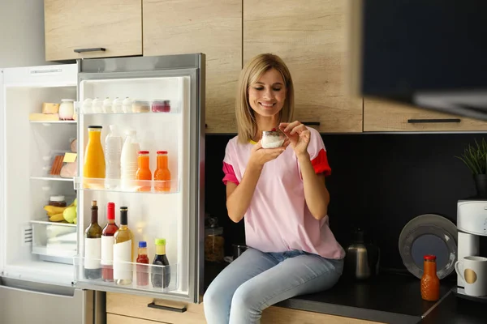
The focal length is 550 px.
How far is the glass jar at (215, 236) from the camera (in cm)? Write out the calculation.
Opposite edges: (214, 216), (214, 261)
True size ≈ 20.4 cm
Size in the image = 261 − 216 = 45 px
Depth = focal length × true size / size in the image = 550 × 20.4 / 45 = 249.3 cm
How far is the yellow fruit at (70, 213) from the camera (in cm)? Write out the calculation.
Opposite edges: (69, 206), (69, 222)
True size ≈ 7.7 cm
Size in the image = 222 − 206 = 16 px
Depth = focal length × true size / size in the image = 550 × 7.7 / 16 = 264.7 cm
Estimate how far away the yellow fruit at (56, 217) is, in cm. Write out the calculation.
Opposite edges: (48, 219), (63, 216)
True size ≈ 7.1 cm
Size in the image = √((63 − 48)² + (219 − 216)²) = 15 px
Depth = focal length × true size / size in the image = 550 × 7.1 / 15 = 260.3 cm
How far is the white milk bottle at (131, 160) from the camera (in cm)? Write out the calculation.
Opposite edges: (132, 129), (126, 189)
True size ≈ 23.1 cm
Size in the image = √((132 − 126)² + (189 − 129)²) = 60 px
Depth = focal length × true size / size in the image = 550 × 23.1 / 60 = 211.8 cm
